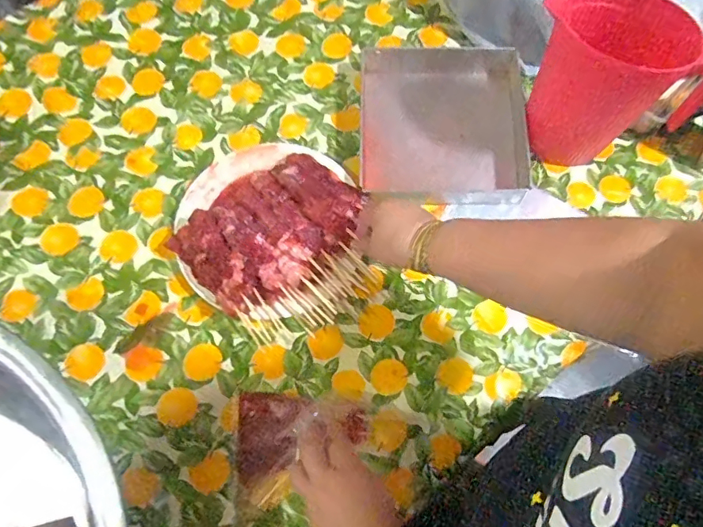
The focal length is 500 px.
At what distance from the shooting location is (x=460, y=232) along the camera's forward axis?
1.560 feet

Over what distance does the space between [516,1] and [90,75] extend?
0.64 meters

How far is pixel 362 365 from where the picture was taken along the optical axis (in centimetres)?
64.1

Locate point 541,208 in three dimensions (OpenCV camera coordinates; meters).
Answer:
(0.275, -0.079, 0.700)

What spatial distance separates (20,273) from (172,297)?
7.90 inches

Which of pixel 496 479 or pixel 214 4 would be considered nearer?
pixel 496 479

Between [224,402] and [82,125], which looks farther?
[82,125]

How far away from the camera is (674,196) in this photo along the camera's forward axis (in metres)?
0.70

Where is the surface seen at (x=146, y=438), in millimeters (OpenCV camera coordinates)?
(-243, 211, 618)

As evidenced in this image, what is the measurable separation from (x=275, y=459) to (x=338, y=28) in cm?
64.4

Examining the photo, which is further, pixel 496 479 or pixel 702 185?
pixel 702 185

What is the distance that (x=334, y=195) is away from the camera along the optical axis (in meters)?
0.66

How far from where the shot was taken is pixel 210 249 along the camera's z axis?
2.069 feet

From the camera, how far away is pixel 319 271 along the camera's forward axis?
63.0 centimetres

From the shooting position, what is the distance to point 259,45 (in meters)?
0.80

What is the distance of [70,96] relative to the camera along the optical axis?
2.539 feet

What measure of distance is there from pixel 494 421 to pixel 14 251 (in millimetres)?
662

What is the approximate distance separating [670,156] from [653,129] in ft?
0.16

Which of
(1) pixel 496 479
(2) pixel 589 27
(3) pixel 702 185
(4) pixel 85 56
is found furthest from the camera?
(4) pixel 85 56

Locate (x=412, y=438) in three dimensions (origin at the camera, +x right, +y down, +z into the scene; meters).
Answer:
(0.077, 0.216, 0.605)

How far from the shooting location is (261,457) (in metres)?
0.60

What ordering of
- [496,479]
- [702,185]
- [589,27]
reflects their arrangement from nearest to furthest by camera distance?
[496,479]
[589,27]
[702,185]

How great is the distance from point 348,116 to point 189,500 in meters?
0.55
